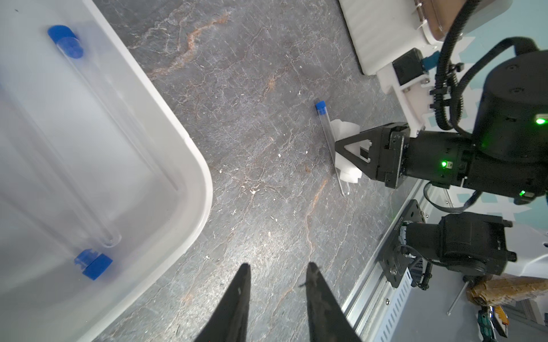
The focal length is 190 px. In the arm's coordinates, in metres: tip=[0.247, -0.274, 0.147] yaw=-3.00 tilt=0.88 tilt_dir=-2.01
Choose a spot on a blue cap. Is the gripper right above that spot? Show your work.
Blue cap: at (61, 34)
Going straight down, the gripper lands at: (207, 243)
Error right in the image ≈ -0.131 m
Error up in the image ≈ 0.159 m
Image right, in the arm's axes = (cos(yaw), sin(yaw)) = (cos(-3.00), sin(-3.00)) = (-0.990, -0.141)
Image up, in the arm's axes = (-sin(yaw), cos(yaw)) = (0.141, -0.990)
Move = error right * image right + error up * image up = -0.131 * (-0.990, -0.141) + 0.159 * (0.141, -0.990) = (0.152, -0.139) m
New position = tip + move = (0.247, -0.274) + (0.152, -0.139) = (0.399, -0.413) m
Length of the move = sqrt(0.152^2 + (-0.139)^2) = 0.206 m
Lined up (within 0.02 m)? 0.206 >= 0.02, so no
